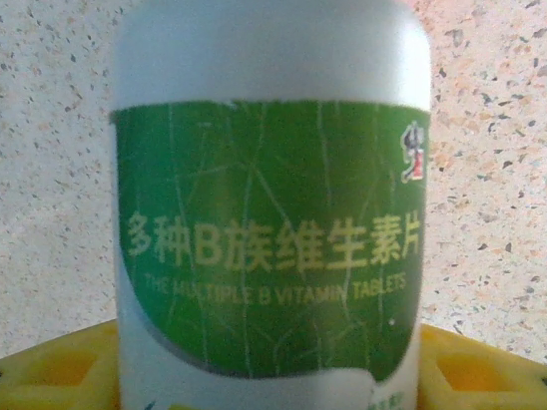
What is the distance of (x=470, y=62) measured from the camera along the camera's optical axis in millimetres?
109

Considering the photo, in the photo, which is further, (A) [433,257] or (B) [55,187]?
(B) [55,187]

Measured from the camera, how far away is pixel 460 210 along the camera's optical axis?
131 millimetres

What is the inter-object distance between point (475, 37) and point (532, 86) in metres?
0.021

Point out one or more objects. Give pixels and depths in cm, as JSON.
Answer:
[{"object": "white bottle", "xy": [273, 203], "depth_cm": 4.6}]

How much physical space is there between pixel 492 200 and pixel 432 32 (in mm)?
56

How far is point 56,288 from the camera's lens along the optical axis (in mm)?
257

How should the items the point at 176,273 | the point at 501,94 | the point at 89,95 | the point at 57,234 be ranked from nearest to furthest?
the point at 176,273, the point at 501,94, the point at 89,95, the point at 57,234

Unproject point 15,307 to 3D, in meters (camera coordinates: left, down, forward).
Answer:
(0.199, 0.079, 0.294)

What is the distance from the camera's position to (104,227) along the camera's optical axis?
20.6 cm

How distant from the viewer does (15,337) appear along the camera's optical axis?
1.054 ft

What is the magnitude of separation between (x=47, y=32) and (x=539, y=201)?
0.194 m

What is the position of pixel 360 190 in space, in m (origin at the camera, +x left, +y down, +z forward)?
(-0.011, -0.002, 0.048)

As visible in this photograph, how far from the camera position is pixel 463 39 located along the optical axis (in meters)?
0.107

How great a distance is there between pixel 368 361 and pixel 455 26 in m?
0.095

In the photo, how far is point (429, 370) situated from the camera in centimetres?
6.6

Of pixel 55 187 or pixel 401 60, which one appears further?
pixel 55 187

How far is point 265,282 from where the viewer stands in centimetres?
4.7
